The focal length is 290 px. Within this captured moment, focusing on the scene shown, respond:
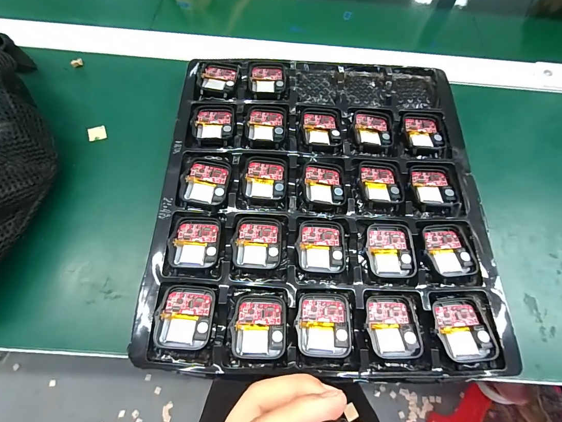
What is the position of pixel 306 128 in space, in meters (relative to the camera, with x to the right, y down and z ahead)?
(0.023, -0.076, 0.267)

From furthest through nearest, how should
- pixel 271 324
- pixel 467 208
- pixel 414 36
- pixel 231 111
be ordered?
pixel 414 36, pixel 231 111, pixel 467 208, pixel 271 324

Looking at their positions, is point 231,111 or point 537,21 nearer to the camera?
point 231,111

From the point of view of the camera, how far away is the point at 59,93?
11.98 inches

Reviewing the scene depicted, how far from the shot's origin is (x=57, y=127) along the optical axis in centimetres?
28.5

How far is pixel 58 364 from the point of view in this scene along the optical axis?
80.2cm

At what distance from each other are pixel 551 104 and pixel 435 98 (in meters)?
0.147

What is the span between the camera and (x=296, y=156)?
10.06 inches

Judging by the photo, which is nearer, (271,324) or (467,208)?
(271,324)

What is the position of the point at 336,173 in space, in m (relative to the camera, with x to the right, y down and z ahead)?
(0.049, -0.033, 0.256)

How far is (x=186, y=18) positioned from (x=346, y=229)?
1.187 m

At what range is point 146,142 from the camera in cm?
29.1

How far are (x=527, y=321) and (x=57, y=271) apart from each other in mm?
386

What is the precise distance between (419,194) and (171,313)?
0.718 feet

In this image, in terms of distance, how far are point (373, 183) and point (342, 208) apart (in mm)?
36

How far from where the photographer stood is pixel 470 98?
12.63 inches

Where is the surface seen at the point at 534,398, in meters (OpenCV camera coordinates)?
(0.771, 0.569, 0.877)

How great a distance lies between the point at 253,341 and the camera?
0.202 m

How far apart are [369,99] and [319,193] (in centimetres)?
12.2

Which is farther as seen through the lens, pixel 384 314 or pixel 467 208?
pixel 467 208

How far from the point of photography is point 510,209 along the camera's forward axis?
274 mm

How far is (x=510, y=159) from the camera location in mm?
291

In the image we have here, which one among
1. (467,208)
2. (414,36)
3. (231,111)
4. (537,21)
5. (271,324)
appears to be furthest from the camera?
(537,21)
